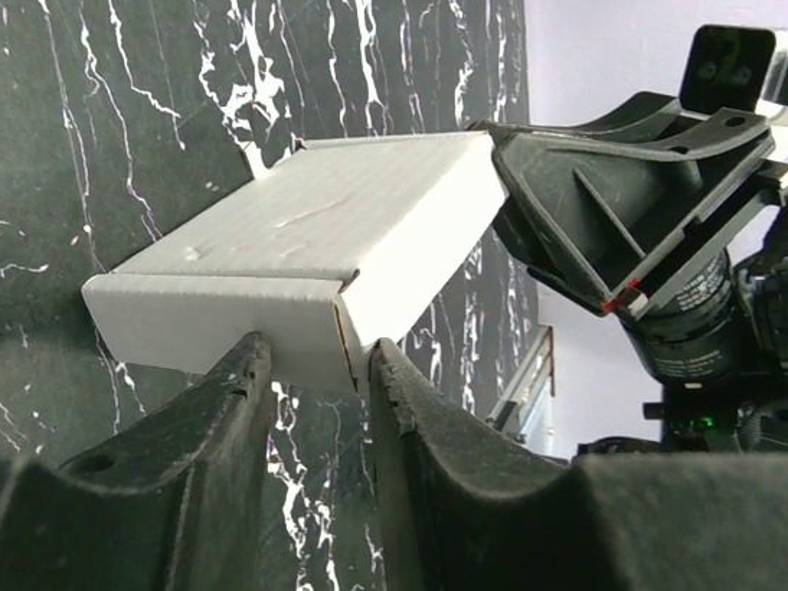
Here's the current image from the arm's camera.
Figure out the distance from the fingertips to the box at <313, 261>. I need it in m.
approx. 0.021 meters

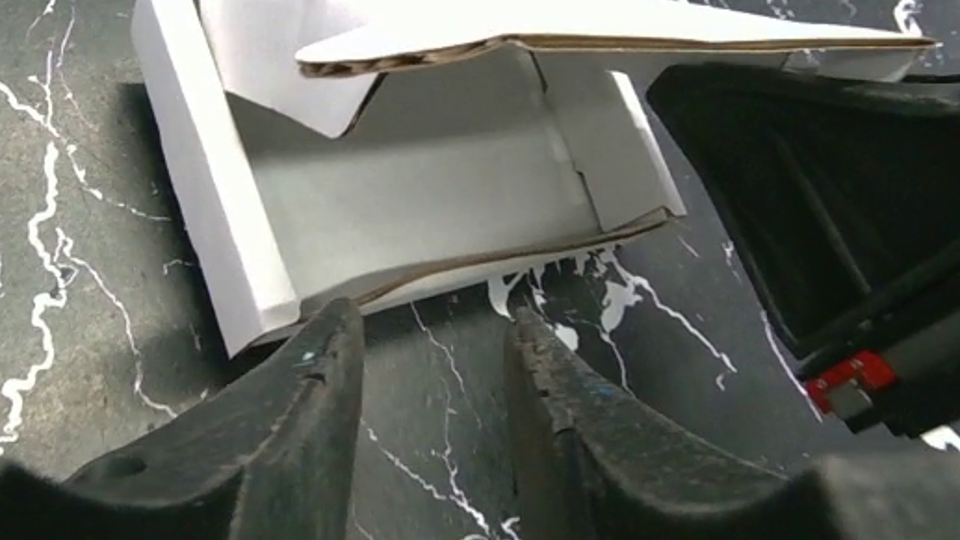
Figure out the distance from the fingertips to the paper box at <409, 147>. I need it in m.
approx. 0.084 meters

